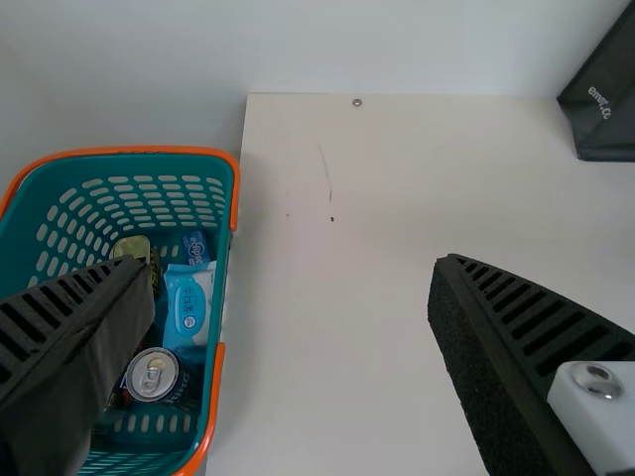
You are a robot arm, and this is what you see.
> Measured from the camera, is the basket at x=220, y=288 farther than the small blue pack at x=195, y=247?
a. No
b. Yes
a. No
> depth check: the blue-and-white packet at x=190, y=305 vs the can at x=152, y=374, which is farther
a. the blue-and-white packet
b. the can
a. the blue-and-white packet
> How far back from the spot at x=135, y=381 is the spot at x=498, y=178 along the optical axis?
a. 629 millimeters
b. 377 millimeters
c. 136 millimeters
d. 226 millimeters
c. 136 millimeters
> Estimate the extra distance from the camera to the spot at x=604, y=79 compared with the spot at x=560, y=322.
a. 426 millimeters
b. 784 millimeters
a. 426 millimeters
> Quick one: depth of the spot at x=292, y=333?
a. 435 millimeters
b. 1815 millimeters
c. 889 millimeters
a. 435 millimeters
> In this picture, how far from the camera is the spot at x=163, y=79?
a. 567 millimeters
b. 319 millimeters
a. 567 millimeters
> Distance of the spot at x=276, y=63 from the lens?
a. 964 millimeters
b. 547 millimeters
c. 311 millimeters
b. 547 millimeters
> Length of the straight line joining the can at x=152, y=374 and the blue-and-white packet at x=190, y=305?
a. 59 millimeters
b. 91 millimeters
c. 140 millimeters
c. 140 millimeters
